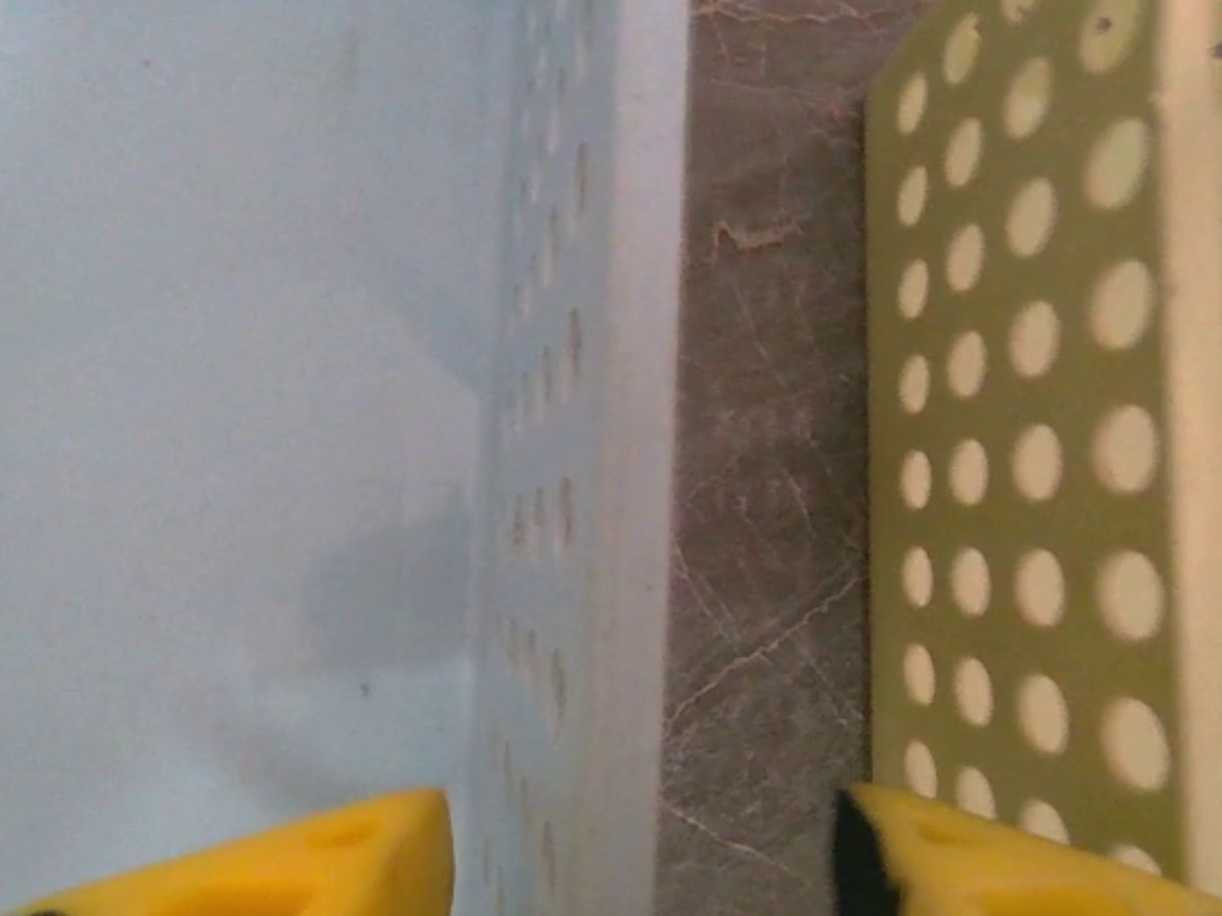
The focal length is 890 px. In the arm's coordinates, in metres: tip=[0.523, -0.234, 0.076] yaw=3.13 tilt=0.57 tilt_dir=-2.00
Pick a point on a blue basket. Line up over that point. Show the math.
Blue basket: pixel (205, 411)
Going straight down, the gripper lands at: (556, 734)
Offset right in the image ~ -0.055 m
Offset up in the image ~ 0.052 m
Image right, in the arm's axes = (cos(yaw), sin(yaw)) = (cos(3.13), sin(3.13)) = (-1.000, 0.012)
Image up, in the arm's axes = (-sin(yaw), cos(yaw)) = (-0.012, -1.000)
Move = offset right * image right + offset up * image up = -0.055 * (-1.000, 0.012) + 0.052 * (-0.012, -1.000) = (0.054, -0.053) m
Goal = tip + move = (0.523, -0.234) + (0.054, -0.053) = (0.577, -0.287) m
Length of the move = sqrt(0.054**2 + (-0.053)**2) = 0.076 m
Lined up already (within 0.02 m)? 0.076 >= 0.02, so no
